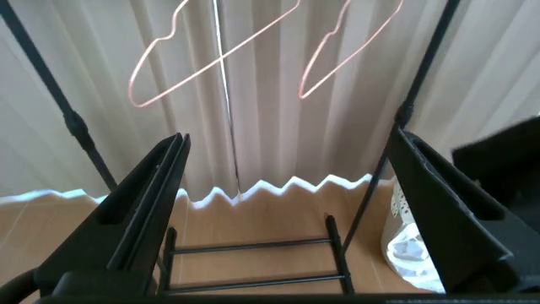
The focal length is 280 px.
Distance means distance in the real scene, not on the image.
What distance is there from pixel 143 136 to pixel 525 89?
1.63 metres

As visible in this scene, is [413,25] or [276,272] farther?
[276,272]

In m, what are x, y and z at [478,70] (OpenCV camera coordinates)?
(0.830, -0.313, 1.075)

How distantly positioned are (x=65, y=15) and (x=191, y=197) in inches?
34.99

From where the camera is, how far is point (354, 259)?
4.047 ft

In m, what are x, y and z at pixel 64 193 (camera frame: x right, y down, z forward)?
(-1.046, 0.223, 1.438)

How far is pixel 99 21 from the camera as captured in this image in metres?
0.81

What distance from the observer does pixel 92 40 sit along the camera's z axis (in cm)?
85.0

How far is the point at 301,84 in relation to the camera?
1.06 m

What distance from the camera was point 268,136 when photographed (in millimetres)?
1220

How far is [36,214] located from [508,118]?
235.4 cm

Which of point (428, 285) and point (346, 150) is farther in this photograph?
point (346, 150)

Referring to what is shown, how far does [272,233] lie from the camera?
4.340ft

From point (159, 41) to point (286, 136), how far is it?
2.017 ft

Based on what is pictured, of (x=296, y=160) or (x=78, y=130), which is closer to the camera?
(x=78, y=130)

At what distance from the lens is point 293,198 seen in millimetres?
1469

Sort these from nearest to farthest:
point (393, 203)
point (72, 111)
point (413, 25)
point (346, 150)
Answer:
point (72, 111) → point (413, 25) → point (393, 203) → point (346, 150)

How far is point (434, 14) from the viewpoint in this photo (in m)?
0.89

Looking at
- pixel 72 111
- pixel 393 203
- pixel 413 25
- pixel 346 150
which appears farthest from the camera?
pixel 346 150

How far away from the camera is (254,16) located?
851mm

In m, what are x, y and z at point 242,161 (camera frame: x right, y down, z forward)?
(-0.107, 0.048, 1.271)

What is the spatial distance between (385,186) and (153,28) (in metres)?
1.33

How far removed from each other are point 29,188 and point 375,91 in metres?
1.69
